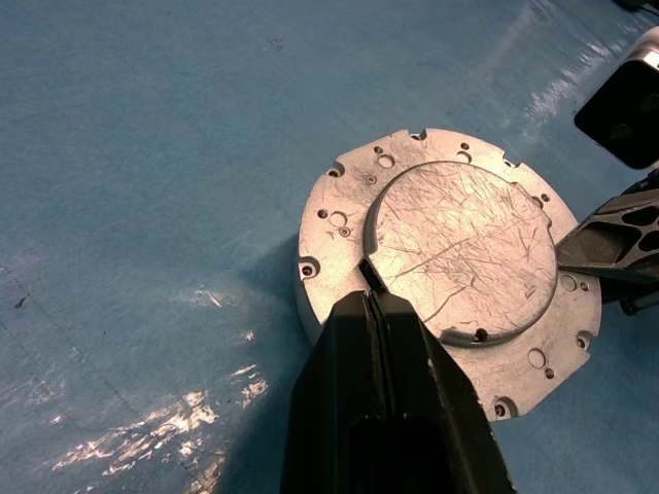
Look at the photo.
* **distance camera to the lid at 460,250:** 11.2 cm
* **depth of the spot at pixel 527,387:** 10.4 cm
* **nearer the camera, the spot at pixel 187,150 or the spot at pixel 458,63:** the spot at pixel 187,150
